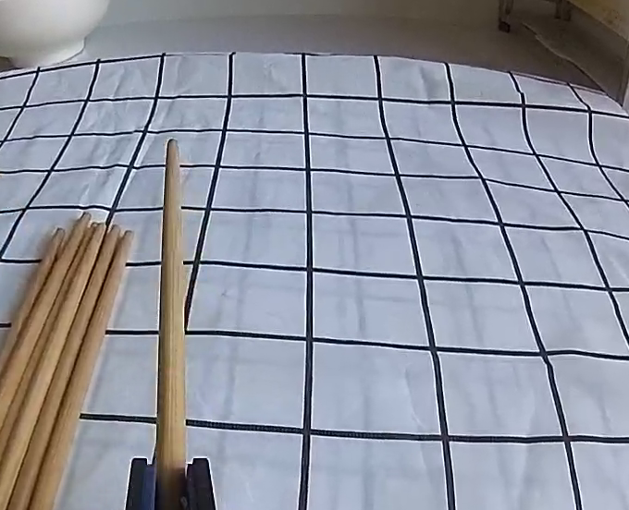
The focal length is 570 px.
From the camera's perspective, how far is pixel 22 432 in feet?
0.526

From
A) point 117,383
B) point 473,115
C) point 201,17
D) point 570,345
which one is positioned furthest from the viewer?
point 201,17

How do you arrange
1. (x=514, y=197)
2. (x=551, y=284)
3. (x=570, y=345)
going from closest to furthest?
1. (x=570, y=345)
2. (x=551, y=284)
3. (x=514, y=197)

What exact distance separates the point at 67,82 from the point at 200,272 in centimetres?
21.9

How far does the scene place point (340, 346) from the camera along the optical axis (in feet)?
0.685

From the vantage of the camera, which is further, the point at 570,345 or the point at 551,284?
the point at 551,284

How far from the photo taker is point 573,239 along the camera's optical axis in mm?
269

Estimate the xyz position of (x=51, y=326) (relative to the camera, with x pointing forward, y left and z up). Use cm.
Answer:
(19.7, 9.9, -2.6)

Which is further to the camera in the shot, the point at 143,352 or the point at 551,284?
the point at 551,284

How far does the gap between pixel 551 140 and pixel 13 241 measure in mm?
321

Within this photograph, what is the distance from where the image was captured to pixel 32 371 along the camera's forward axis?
18.0 centimetres

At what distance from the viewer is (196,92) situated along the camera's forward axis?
1.165 feet

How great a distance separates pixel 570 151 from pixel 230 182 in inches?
8.66

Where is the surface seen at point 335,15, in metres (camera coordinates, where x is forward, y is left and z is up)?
(0.527, -0.031, 0.235)

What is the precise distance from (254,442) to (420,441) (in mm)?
55

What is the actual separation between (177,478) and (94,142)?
25.8 centimetres

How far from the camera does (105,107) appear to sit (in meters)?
0.345

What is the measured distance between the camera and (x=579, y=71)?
42.2 centimetres

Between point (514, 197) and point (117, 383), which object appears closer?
point (117, 383)

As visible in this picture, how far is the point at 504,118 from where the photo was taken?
1.143 ft

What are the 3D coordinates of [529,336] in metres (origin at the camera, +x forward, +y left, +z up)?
(0.220, -0.089, -0.029)

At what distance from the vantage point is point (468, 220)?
27.3cm

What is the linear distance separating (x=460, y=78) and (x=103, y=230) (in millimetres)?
247
